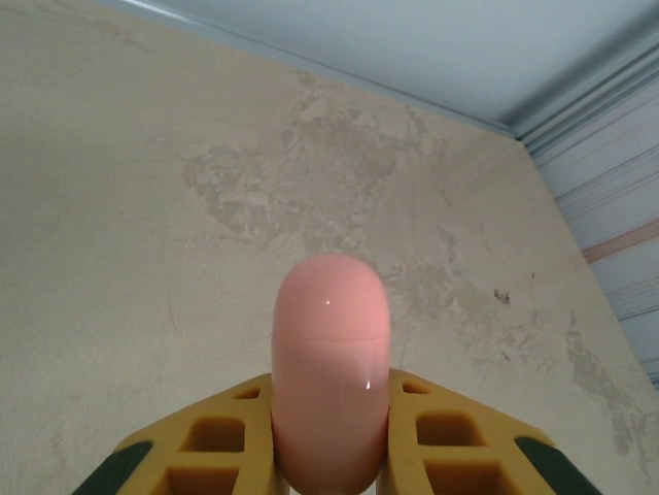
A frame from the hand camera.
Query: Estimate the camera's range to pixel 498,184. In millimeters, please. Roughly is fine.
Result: About 589 millimeters.
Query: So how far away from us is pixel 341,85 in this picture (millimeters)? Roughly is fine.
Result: About 448 millimeters.
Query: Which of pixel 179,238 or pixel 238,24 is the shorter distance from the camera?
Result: Pixel 179,238.
